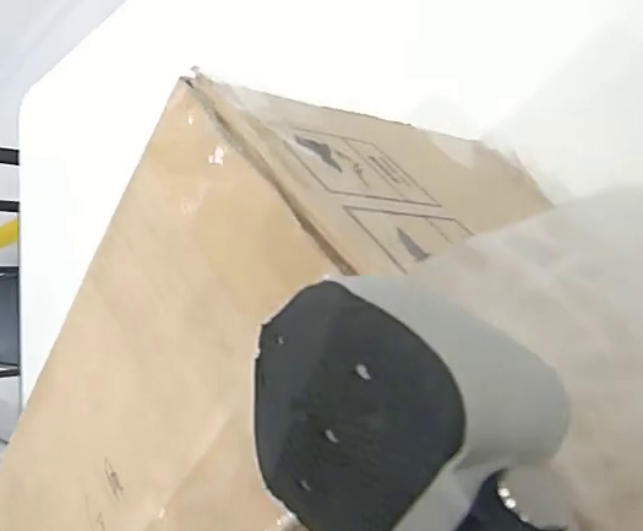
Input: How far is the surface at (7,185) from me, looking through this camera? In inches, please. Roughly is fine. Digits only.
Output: 78
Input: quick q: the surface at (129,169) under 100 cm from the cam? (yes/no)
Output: yes
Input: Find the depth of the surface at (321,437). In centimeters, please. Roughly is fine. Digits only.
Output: 10
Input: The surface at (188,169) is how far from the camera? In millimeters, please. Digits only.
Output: 171
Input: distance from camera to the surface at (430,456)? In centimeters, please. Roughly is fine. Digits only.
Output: 8
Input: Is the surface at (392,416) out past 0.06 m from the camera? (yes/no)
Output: yes
